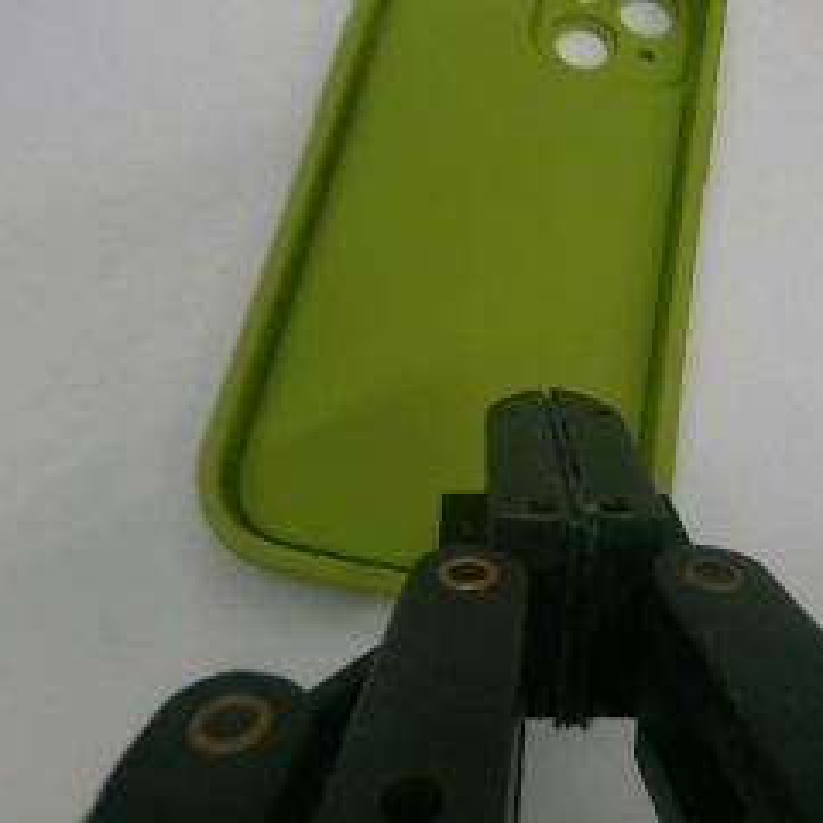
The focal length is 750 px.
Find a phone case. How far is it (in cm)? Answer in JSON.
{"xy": [478, 276], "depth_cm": 14.4}
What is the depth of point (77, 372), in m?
0.133
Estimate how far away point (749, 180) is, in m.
0.155
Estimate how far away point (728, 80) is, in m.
0.163
